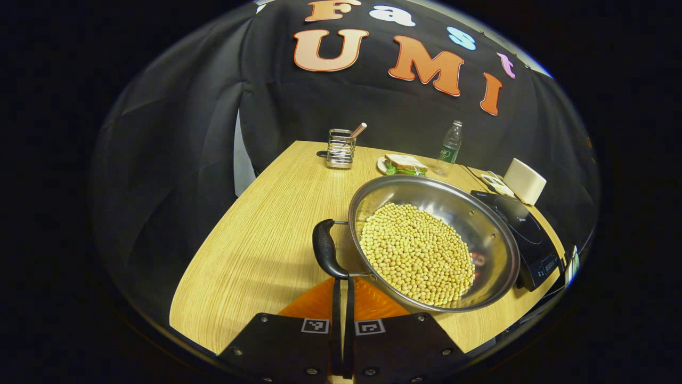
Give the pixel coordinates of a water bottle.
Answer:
[450, 141]

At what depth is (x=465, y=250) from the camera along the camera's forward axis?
227mm

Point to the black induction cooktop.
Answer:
(525, 234)

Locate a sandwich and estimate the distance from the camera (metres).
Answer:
(405, 164), 0.462 metres

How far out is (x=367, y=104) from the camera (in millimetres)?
653

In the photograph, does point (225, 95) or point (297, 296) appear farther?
point (225, 95)

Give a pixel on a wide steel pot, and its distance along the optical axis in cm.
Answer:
[479,224], 24.3 cm

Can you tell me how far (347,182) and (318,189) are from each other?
84 millimetres

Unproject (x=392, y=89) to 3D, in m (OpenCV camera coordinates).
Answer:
(0.221, -0.519, 0.585)

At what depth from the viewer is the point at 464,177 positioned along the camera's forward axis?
1.876 ft

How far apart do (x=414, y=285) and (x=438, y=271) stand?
51 mm

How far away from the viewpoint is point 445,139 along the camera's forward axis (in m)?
0.483

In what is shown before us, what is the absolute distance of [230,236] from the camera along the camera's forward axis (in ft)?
0.697

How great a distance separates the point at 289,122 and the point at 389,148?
51.2 centimetres

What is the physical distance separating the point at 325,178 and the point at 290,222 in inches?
6.95

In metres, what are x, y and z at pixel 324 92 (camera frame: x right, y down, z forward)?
(-0.077, -0.515, 0.630)

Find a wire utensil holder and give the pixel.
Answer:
[341, 149]

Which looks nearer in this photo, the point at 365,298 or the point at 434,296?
the point at 365,298

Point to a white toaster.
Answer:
[525, 181]

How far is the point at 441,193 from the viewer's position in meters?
0.306

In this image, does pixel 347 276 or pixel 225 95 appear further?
pixel 225 95

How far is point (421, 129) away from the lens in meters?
0.686

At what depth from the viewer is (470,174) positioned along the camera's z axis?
2.013 ft
